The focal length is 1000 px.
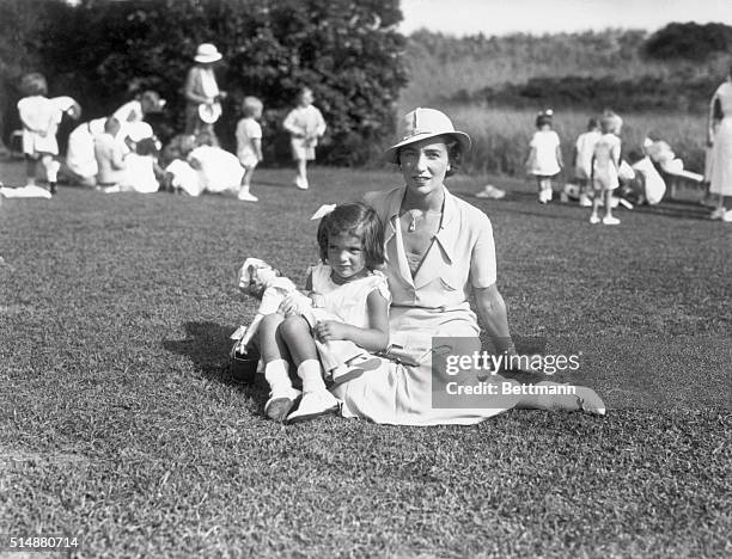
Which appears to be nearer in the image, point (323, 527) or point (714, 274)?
point (323, 527)

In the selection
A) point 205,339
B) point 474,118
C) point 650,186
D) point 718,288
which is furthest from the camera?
point 474,118

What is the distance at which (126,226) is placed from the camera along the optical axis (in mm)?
9734

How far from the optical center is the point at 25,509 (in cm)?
302

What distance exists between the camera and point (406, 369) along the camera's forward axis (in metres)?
4.07

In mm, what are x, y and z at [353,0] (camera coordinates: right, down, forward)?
(-254, -5652, 20219)

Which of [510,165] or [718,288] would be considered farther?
[510,165]

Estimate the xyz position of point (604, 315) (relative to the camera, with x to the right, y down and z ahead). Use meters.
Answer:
(1.47, 0.22, 6.16)

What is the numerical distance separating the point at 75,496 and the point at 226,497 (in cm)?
47

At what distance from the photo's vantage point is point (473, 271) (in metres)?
4.33

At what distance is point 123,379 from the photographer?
4453 mm

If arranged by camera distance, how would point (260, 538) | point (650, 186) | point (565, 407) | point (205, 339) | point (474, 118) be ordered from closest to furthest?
point (260, 538), point (565, 407), point (205, 339), point (650, 186), point (474, 118)

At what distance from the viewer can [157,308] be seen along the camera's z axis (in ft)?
19.5

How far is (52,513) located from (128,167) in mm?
11245

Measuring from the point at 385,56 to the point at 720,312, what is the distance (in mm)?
14868

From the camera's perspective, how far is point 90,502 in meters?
3.09

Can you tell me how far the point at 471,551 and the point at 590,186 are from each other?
12.1 meters

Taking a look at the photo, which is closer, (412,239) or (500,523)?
(500,523)

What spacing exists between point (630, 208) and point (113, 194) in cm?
700

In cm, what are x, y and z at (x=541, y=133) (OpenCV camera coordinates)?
(269, -225, 1534)

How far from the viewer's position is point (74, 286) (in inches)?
260

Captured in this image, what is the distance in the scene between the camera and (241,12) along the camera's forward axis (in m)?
19.9

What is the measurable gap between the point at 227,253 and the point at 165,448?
4812 millimetres
